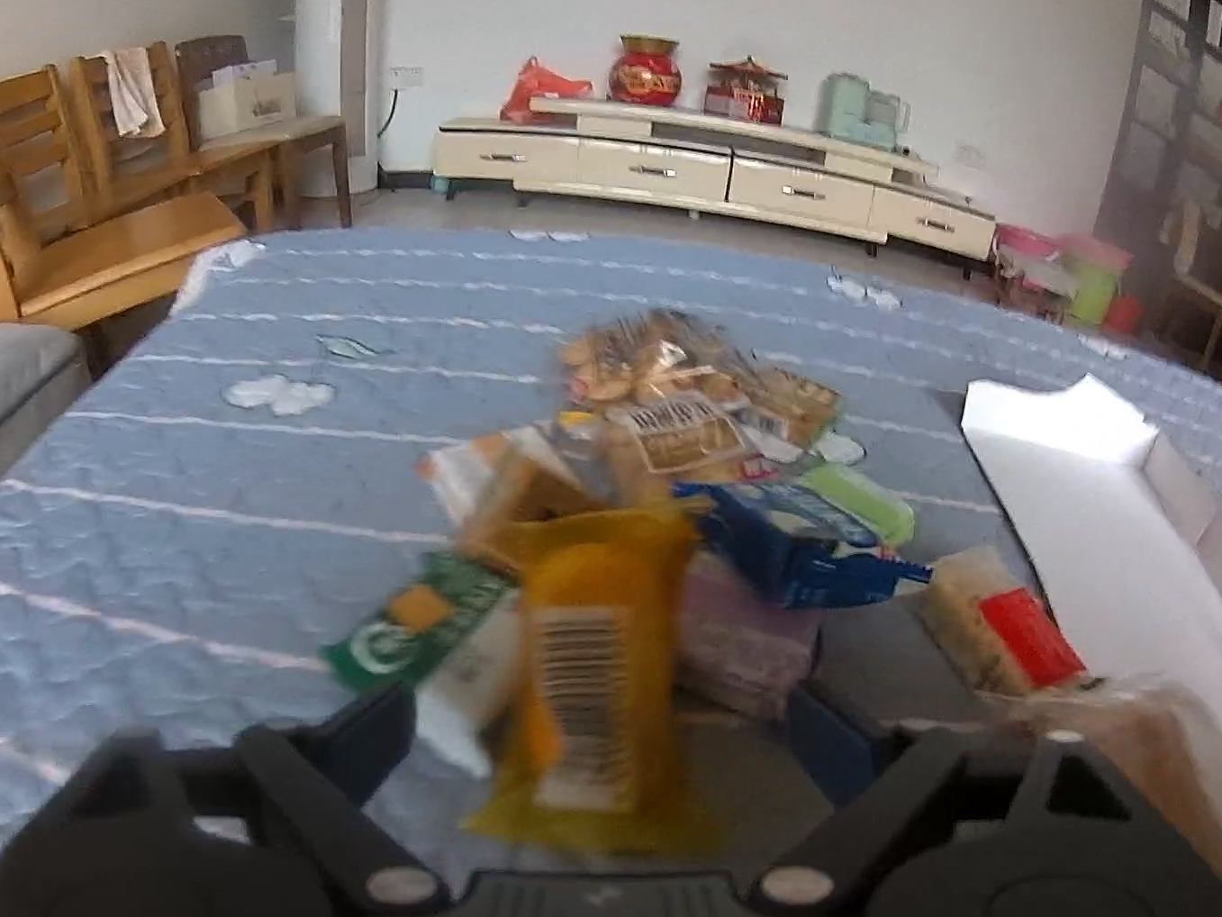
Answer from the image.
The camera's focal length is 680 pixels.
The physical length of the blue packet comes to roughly 2.9 inches.
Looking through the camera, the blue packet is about 7.6 inches away.
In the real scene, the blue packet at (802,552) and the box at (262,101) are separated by 92.3 inches, point to point.
